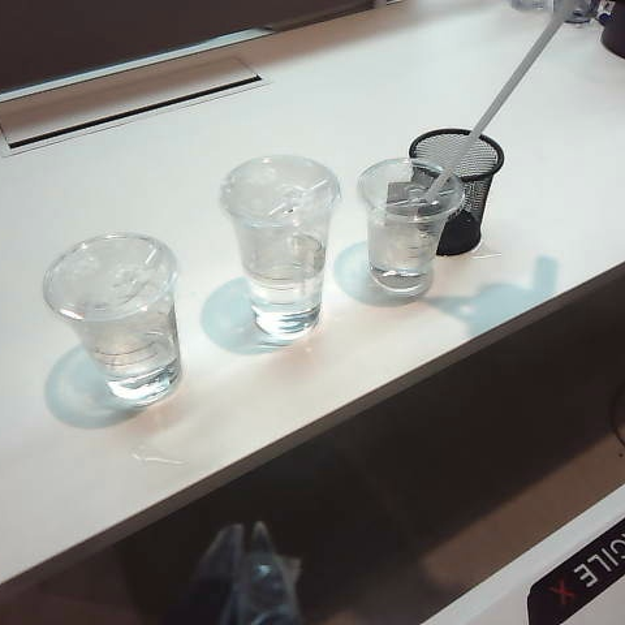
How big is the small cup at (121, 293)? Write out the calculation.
Actual size ≈ 13.5 cm
Endpoints: (83, 241), (179, 374)
Size in the image = √((179 - 83)² + (374 - 241)²) = 164 px
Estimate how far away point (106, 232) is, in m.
0.668
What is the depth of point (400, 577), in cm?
109.8
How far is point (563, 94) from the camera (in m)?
0.867
